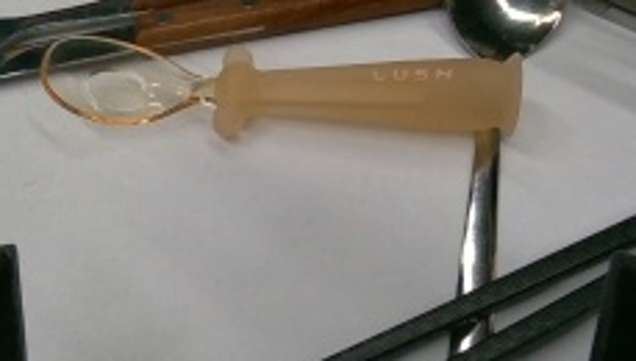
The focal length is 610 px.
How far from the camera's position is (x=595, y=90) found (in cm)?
17.8

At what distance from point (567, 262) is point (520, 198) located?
0.069ft

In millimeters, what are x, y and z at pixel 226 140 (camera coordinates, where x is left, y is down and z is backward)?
(26, -11, -166)

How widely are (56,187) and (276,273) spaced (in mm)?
67

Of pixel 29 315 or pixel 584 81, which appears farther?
pixel 584 81

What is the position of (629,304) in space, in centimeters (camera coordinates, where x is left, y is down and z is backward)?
(-4.0, 1.6, -8.2)

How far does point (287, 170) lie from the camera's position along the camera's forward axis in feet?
0.523

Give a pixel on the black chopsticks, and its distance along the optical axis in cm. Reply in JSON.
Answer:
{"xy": [420, 331], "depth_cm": 12.8}

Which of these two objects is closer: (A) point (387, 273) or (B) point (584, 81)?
(A) point (387, 273)

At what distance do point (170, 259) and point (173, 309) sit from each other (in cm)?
1.4

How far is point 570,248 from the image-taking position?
0.466ft

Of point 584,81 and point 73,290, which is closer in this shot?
point 73,290

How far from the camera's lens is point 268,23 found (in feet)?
0.624

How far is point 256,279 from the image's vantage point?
138 millimetres

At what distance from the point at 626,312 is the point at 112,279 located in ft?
0.345

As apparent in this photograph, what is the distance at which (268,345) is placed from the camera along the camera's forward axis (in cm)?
12.7

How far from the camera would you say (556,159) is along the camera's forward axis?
0.532 ft

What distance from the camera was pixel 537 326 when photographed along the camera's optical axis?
0.130 metres
